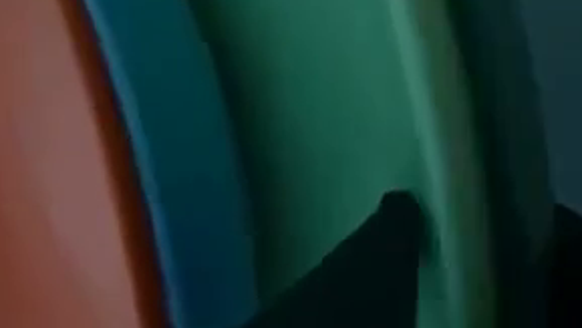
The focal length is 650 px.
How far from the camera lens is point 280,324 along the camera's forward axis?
6.6cm

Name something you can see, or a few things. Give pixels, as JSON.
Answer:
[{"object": "green plates", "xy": [470, 155]}]

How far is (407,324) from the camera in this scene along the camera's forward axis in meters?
0.084

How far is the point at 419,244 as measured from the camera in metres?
0.095

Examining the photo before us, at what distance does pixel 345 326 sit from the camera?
0.212 ft
